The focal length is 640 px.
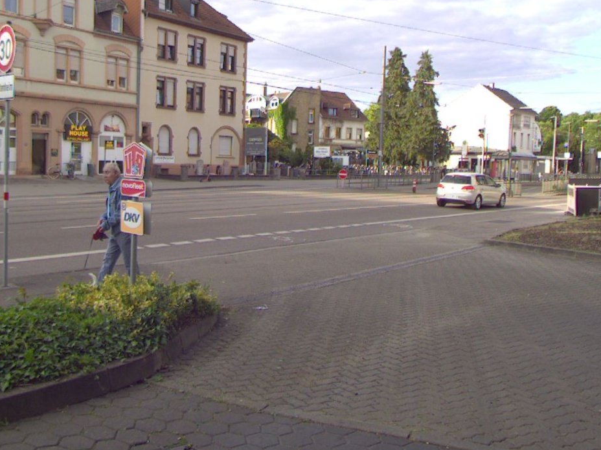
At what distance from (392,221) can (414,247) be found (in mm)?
6124

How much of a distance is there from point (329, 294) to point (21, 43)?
33.6m

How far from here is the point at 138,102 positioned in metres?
43.4

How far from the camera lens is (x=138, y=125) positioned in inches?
1714

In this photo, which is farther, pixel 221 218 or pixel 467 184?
pixel 467 184

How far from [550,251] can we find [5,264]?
973 centimetres

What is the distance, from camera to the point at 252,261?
10961mm

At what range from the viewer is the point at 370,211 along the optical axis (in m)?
22.3

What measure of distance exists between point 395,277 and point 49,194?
1865 cm

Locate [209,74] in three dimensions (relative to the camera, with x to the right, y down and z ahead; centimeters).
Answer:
(-722, -1147, 4939)

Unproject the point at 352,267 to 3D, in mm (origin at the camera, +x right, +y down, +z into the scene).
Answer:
(826, 668, 10773)

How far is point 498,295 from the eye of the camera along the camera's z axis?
28.1 ft

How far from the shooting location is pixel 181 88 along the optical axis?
154 feet

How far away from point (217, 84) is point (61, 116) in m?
15.5

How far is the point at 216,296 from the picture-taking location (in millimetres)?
8116

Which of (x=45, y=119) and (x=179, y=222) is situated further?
(x=45, y=119)

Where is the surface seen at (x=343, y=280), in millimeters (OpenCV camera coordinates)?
(591, 772, 9428)

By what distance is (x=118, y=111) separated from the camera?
42067mm

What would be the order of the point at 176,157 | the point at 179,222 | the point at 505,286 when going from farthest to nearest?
the point at 176,157 > the point at 179,222 > the point at 505,286

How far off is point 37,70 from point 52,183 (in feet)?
30.2

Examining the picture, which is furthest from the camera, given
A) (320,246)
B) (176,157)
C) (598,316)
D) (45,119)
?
(176,157)

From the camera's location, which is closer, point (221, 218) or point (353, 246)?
point (353, 246)

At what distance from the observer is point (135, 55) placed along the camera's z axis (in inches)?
1680
